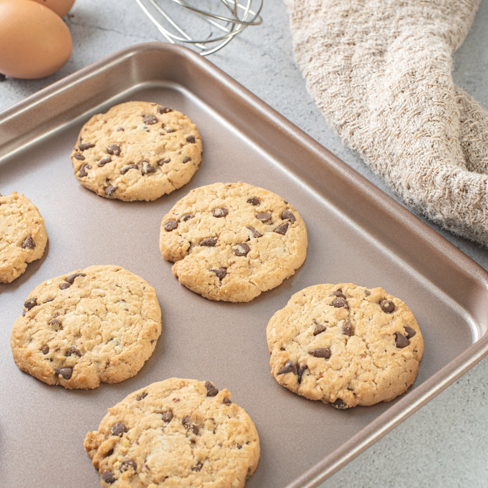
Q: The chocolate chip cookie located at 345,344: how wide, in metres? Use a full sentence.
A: A gripper closing on the chocolate chip cookie located at 345,344 needs an opening of about 0.072 m.
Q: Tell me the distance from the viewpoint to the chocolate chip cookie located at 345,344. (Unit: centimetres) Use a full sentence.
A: Seen from the camera, the chocolate chip cookie located at 345,344 lies at a depth of 39.7 cm.
